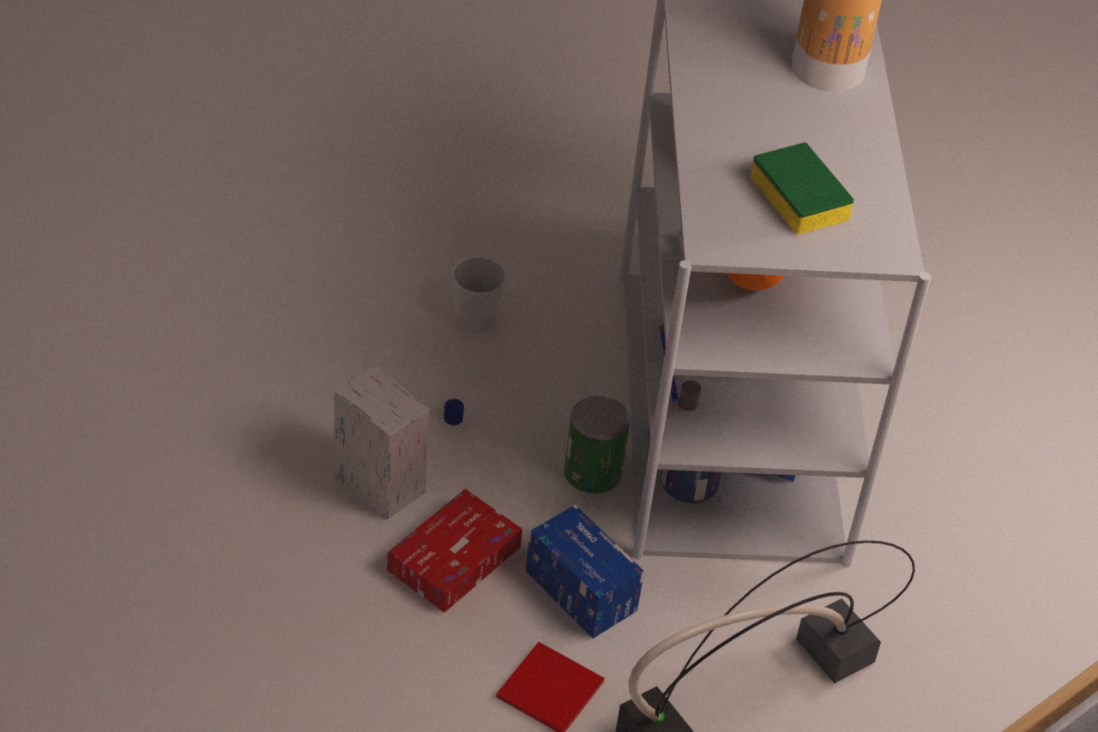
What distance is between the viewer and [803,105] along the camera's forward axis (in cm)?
256.3

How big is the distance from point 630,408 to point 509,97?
2.179ft

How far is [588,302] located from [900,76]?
73.8 centimetres

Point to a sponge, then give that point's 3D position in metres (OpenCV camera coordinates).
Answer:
[801,188], at (0.278, -0.196, 2.411)

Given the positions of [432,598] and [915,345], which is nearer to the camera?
[432,598]

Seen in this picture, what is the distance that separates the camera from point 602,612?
2.586 m

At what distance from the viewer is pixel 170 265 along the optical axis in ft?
9.860

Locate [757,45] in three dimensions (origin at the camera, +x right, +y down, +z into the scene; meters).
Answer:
(0.250, -0.387, 2.639)

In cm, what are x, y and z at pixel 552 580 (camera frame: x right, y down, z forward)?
(0.4, 25.8, 263.2)

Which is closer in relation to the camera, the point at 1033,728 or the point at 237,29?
the point at 1033,728

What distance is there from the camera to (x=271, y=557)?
2.662 meters

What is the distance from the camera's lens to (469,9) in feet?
11.364

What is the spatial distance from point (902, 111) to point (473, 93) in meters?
0.661

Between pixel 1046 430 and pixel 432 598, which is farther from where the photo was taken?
pixel 1046 430

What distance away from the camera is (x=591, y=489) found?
2763 millimetres

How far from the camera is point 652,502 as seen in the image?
9.048 ft

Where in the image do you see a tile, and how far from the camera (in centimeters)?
(550,687), 254.9 centimeters

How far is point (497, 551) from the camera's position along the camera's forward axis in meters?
2.653

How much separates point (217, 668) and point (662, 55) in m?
1.335
